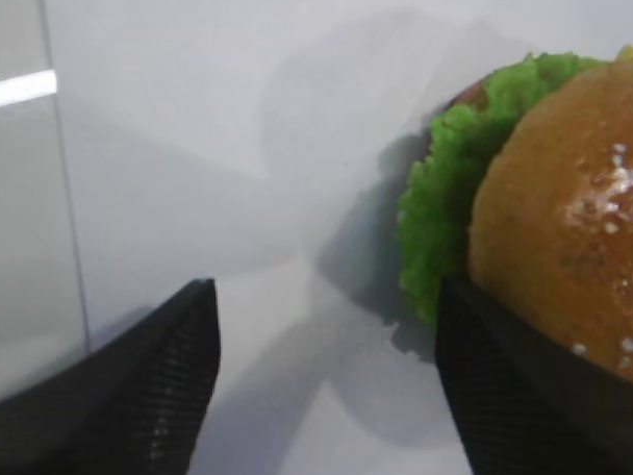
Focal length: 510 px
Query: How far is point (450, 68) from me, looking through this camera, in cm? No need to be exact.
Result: 16 cm
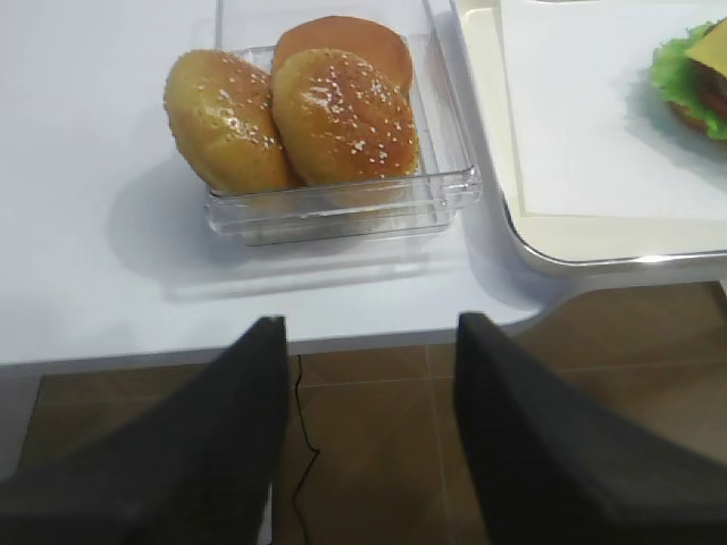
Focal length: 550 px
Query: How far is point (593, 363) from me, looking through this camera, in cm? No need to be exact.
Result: 113 cm
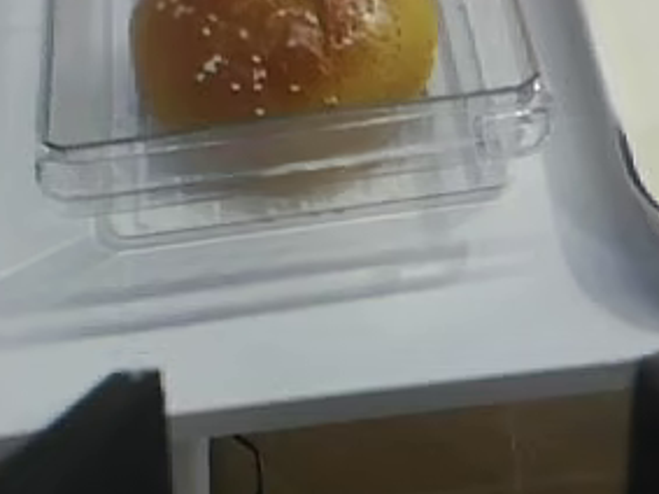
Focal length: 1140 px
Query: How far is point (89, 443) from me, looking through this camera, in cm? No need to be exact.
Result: 10 cm
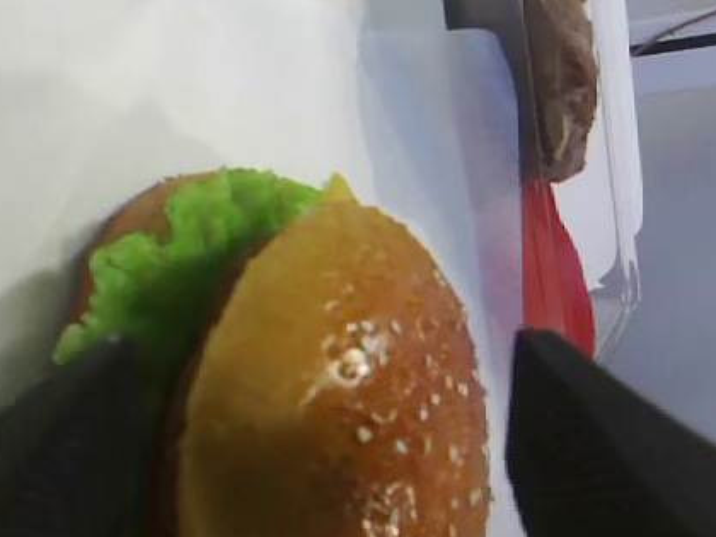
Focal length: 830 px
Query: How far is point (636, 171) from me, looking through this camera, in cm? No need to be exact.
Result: 68 cm
